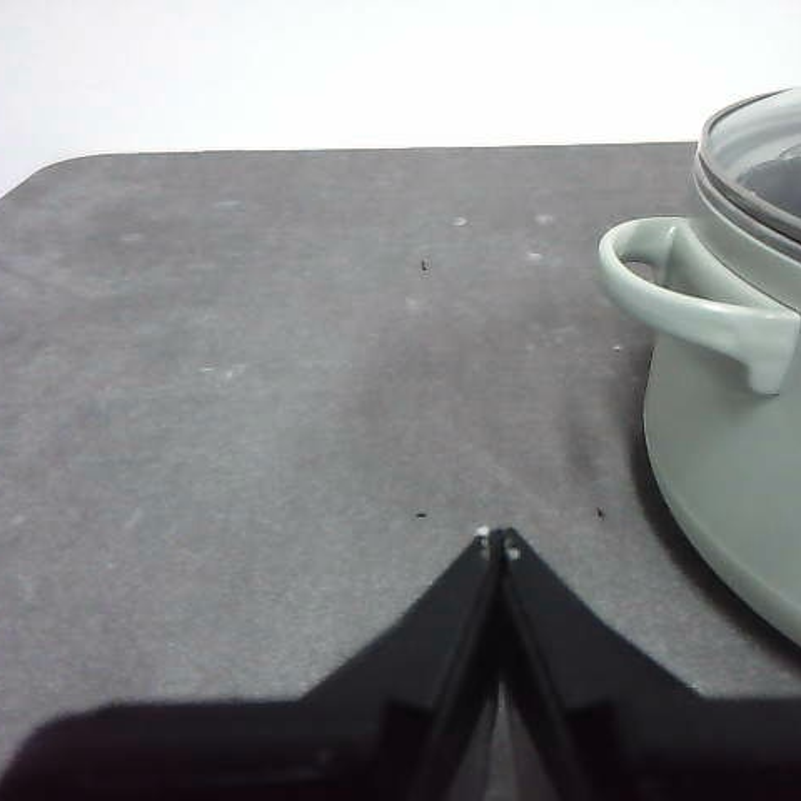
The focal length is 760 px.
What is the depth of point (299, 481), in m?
0.32
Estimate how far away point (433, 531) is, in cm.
29.6
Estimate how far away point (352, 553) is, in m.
0.29
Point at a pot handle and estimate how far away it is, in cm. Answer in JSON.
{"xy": [755, 329], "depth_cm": 19.7}
